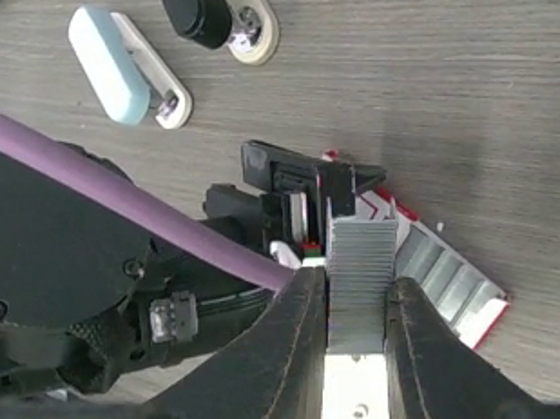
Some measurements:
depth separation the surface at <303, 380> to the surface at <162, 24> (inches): 16.4
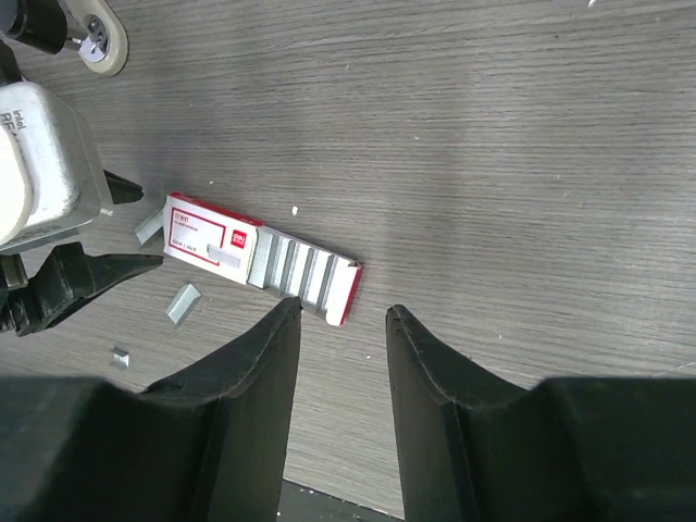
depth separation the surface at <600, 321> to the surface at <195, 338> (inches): 4.0
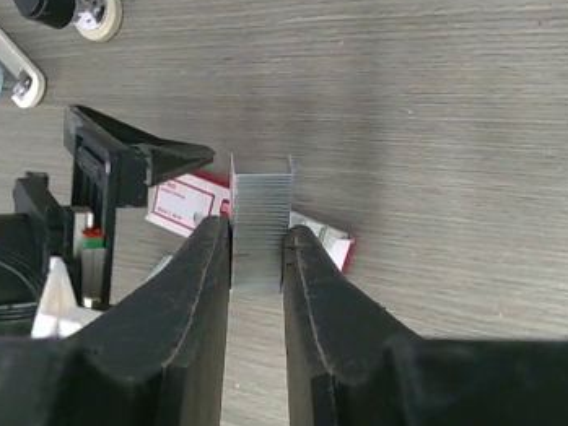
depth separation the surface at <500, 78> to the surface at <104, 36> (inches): 3.9
